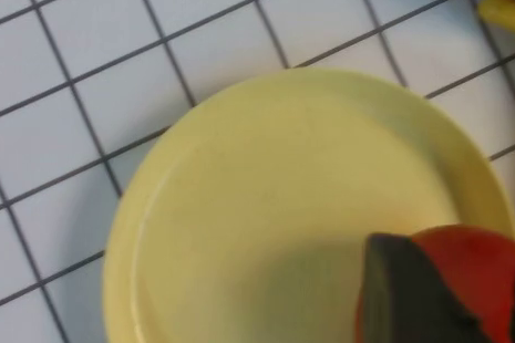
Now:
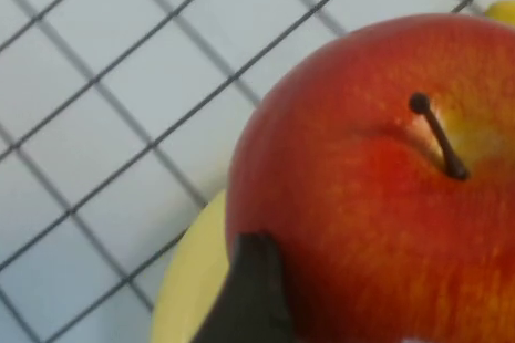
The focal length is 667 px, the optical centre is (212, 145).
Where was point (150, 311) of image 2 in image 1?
[119, 192]
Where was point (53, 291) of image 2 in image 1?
[33, 153]
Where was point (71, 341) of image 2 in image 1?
[39, 202]
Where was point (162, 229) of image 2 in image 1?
[149, 123]
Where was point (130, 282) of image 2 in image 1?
[107, 162]
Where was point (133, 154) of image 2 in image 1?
[139, 51]
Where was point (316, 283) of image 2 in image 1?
on the gripper
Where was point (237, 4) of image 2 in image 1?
out of view
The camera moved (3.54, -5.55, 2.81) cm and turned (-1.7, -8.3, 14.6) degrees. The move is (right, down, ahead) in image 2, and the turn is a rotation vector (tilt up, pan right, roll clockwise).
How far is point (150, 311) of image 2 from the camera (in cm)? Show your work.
Same point in image 1: (119, 192)
Lens distortion: small
Corrected for the turn = (119, 192) rotated by (1.7, 8.3, -14.6) degrees = (227, 182)
Shift in y = 182 − 311 = -129 px
Pixels from centre = 182 − 145 = 37 px
Depth = (focal length × move down − pixels from centre × move ahead) ÷ shift = (667 × (-5.55) − 37 × 2.81) ÷ (-129) = (-3701.85 − 103.97) ÷ (-129) = -3805.82 ÷ (-129) = 29.5 cm
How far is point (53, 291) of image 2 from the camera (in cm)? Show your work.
Same point in image 1: (33, 153)
Lens distortion: small
Corrected for the turn = (33, 153) rotated by (1.7, 8.3, -14.6) degrees = (138, 165)
Shift in y = 165 − 291 = -126 px
Pixels from centre = 165 − 145 = 20 px
Depth = (focal length × move down − pixels from centre × move ahead) ÷ shift = (667 × (-5.55) − 20 × 2.81) ÷ (-126) = (-3701.85 − 56.2) ÷ (-126) = -3758.05 ÷ (-126) = 29.8 cm
